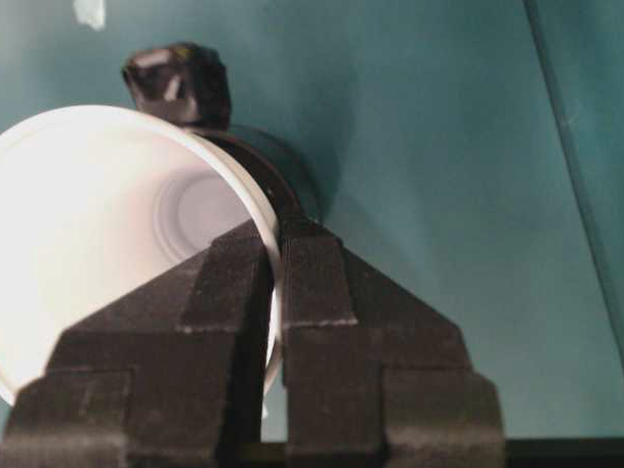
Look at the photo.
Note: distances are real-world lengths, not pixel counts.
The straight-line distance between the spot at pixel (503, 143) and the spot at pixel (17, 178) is 17 cm.
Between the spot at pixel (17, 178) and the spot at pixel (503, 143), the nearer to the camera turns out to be the spot at pixel (17, 178).
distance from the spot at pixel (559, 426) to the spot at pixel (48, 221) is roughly 21 cm
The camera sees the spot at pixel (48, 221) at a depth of 18 cm.
